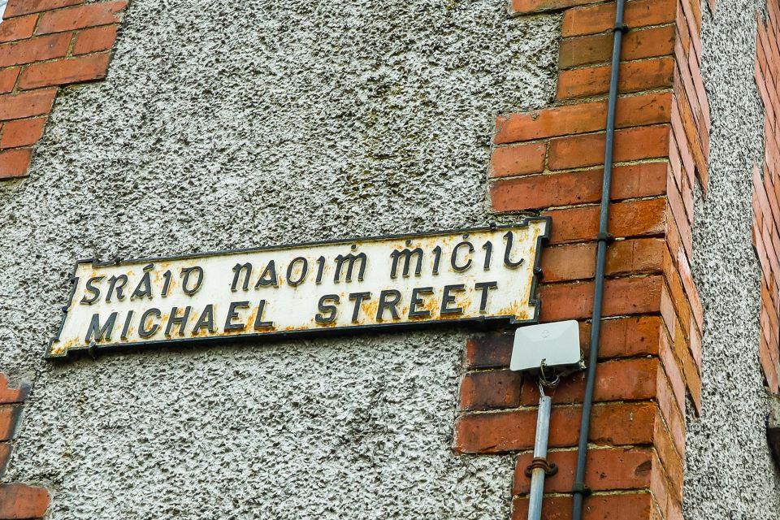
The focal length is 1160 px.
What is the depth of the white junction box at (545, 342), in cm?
261.3
